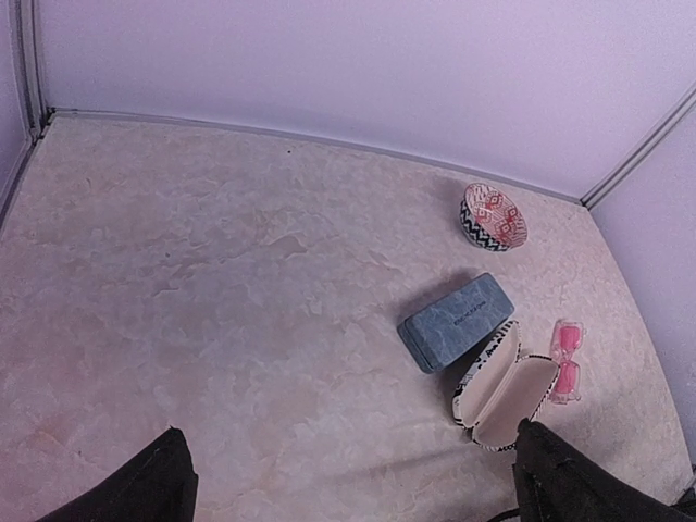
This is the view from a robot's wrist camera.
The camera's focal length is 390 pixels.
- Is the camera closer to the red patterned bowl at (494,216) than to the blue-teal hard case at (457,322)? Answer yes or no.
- no
